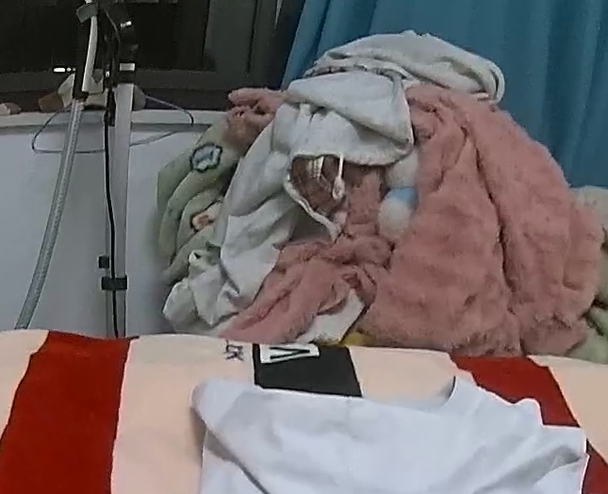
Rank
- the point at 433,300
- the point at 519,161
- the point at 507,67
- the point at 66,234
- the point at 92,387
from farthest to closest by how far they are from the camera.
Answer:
1. the point at 507,67
2. the point at 66,234
3. the point at 519,161
4. the point at 433,300
5. the point at 92,387

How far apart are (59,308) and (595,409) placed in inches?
49.74

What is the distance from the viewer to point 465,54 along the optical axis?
1.40m

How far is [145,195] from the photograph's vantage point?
1.59 m

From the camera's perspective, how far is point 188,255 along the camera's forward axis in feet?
4.80

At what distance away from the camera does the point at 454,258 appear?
1.14 m

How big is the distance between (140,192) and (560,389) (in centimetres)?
116.2

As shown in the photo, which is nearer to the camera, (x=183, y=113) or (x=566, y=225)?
(x=566, y=225)

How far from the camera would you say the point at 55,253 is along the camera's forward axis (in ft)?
4.97

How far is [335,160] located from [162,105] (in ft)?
2.17

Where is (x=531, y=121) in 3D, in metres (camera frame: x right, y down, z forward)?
(0.584, -0.355, 1.779)

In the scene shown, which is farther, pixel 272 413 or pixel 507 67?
pixel 507 67

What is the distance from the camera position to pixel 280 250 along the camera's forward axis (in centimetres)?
128.7

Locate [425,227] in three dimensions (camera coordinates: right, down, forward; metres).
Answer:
(0.201, -0.035, 1.164)

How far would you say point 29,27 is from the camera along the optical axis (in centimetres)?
168.0

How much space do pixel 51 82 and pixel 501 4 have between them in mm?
1148

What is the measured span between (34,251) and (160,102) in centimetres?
47.2

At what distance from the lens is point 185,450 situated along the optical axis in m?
0.48

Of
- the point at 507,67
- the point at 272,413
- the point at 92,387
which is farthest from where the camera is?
the point at 507,67

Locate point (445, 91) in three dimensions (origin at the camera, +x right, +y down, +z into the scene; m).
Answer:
(0.254, -0.299, 1.279)

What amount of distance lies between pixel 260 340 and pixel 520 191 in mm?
537

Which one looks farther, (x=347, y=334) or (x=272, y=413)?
(x=347, y=334)

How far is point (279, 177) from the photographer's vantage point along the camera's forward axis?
1250 millimetres
